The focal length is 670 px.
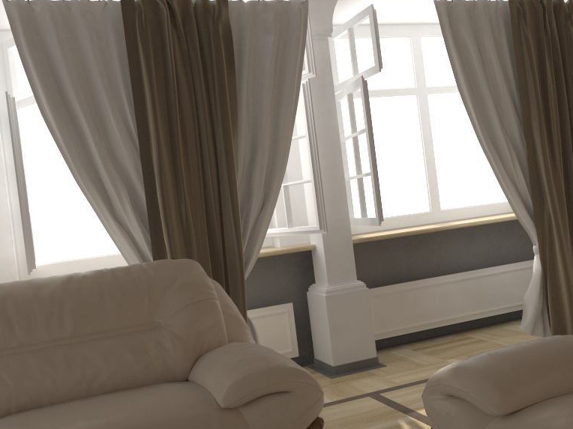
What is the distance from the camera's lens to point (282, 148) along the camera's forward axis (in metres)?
3.64

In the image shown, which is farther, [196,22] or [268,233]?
[268,233]

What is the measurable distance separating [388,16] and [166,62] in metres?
1.94

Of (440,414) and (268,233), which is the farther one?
(268,233)

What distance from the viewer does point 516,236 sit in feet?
16.6

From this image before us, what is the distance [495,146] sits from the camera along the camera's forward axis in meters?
4.19

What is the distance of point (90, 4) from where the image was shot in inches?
130

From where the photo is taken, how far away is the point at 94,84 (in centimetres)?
333

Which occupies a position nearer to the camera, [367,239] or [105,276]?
[105,276]

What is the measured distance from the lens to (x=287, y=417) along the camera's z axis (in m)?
2.13

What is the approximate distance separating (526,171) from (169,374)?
9.08 feet

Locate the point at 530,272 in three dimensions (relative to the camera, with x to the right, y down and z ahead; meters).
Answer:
(1.83, 0.43, 4.96)

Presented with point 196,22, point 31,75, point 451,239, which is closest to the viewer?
point 31,75

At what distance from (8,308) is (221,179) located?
130cm

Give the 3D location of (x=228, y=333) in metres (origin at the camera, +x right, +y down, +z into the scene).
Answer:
(-0.24, 0.49, 2.75)

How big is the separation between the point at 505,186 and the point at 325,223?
1209mm

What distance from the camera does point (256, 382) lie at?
84.2 inches

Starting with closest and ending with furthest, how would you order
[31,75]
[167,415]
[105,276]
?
[167,415] < [105,276] < [31,75]

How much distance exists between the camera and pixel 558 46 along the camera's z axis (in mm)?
4245

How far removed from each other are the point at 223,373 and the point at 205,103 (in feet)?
5.40

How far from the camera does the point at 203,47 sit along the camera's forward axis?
346cm

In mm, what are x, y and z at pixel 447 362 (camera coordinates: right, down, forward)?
(979, 904, 4036)

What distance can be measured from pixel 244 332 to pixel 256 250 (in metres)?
0.83
